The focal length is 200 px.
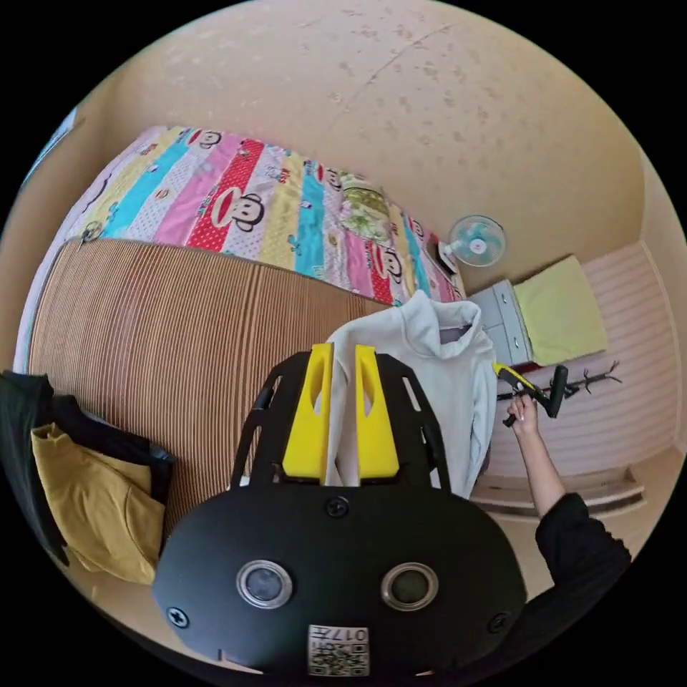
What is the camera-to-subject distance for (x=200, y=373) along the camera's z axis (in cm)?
32.7

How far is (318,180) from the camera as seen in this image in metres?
0.654

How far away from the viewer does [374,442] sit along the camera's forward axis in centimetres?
7.0

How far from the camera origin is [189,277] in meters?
0.344

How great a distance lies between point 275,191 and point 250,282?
1.267 feet

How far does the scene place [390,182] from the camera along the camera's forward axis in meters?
0.801

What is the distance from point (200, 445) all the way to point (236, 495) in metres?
0.373

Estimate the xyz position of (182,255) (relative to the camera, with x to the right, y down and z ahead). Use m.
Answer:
(-0.375, -0.218, 0.337)

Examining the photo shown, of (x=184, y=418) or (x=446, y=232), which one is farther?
(x=446, y=232)

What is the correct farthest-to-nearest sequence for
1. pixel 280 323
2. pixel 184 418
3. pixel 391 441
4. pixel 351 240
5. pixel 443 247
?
pixel 443 247 → pixel 351 240 → pixel 280 323 → pixel 184 418 → pixel 391 441

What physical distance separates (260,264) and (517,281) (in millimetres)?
2283

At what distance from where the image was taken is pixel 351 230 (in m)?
0.696

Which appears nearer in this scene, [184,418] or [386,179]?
[184,418]

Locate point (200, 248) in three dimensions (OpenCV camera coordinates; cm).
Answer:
(-34.6, -24.1, 36.6)

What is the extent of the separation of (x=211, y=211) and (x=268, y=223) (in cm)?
17.1

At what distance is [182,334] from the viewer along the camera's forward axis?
1.044 ft

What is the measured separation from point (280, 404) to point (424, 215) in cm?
133.2

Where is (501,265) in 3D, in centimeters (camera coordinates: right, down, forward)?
(134.4, -74.4, 135.8)

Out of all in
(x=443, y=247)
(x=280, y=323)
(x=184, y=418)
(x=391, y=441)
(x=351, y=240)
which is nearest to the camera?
(x=391, y=441)

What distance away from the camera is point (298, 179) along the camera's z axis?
0.591 metres

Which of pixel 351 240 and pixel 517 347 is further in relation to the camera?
pixel 517 347

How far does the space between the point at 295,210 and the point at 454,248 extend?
3.025 ft

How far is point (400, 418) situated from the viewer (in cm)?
7.9
